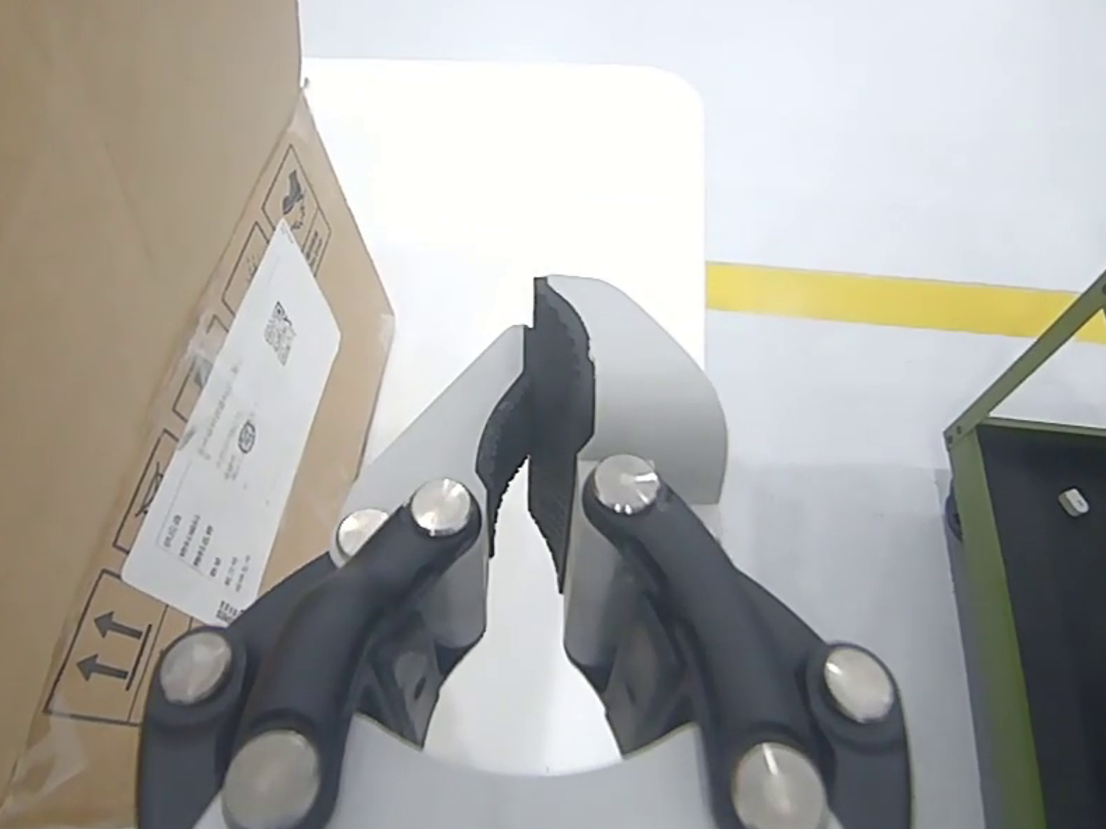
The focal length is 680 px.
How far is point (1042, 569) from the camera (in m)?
0.754
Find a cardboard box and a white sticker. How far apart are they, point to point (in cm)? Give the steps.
Cardboard box: at (21, 147), depth ≈ 10.1 cm
White sticker: at (207, 532), depth ≈ 21.4 cm
Difference across the image ≈ 9.4 cm
Depth difference = 21.4 - 10.1 = 11.3 cm
Total distance = √(difference across the image² + depth difference²) = √(9.4² + 11.3²) = 14.7 cm
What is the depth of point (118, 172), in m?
0.132
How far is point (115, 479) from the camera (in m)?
0.161
